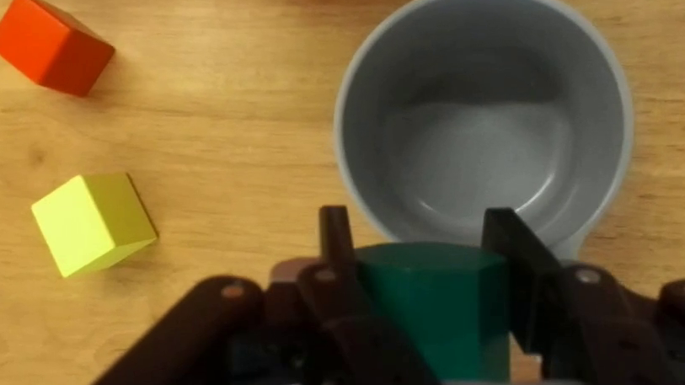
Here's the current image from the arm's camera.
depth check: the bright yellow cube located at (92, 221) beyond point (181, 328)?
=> Yes.
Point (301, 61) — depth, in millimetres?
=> Approx. 258 mm.
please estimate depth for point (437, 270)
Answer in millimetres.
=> Approx. 140 mm.
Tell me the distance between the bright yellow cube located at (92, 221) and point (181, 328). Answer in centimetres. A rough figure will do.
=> Approx. 16 cm.
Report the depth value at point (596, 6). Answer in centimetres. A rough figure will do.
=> Approx. 24 cm.
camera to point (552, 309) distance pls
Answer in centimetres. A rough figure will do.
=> Approx. 13 cm.
